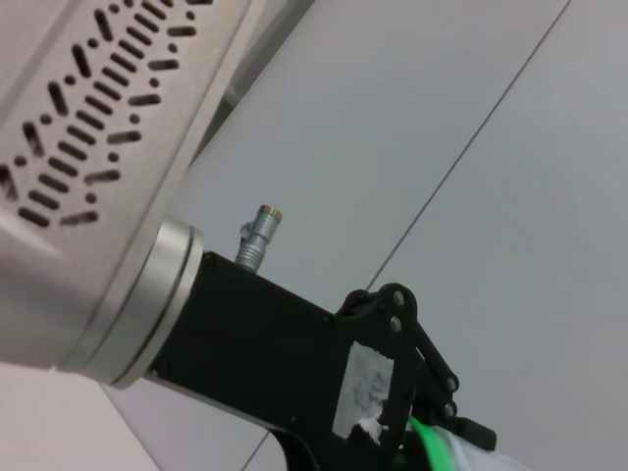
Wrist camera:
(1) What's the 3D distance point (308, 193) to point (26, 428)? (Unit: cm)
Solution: Point (26, 428) lies at a distance from point (308, 193) of about 37.5cm.
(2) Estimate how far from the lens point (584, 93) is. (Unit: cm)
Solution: Looking through the camera, point (584, 93) is about 54.0cm away.
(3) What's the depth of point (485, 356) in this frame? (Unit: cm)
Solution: The picture puts point (485, 356) at a depth of 48.5cm.
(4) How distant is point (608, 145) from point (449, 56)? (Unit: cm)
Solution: The distance of point (449, 56) from point (608, 145) is about 21.2cm.
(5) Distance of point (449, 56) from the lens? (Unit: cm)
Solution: The depth of point (449, 56) is 64.8cm.
